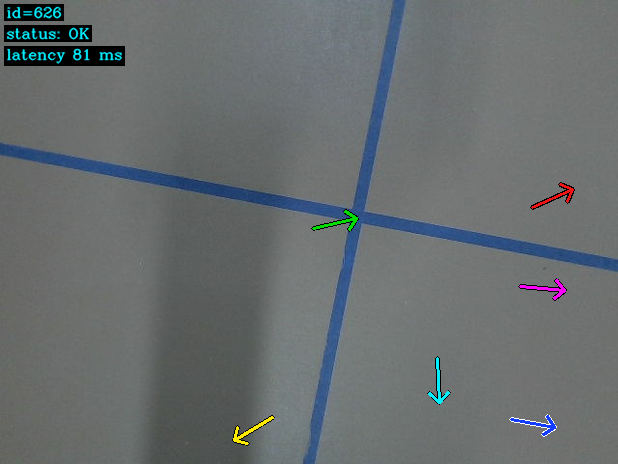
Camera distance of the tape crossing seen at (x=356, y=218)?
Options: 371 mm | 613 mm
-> 371 mm
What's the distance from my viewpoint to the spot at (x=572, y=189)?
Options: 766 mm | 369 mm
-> 369 mm
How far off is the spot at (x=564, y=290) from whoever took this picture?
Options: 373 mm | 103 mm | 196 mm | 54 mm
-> 373 mm
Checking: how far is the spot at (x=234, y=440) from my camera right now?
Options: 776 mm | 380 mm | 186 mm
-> 380 mm
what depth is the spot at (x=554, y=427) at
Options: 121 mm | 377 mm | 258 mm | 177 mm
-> 377 mm
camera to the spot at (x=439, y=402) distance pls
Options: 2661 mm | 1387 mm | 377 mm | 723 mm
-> 377 mm
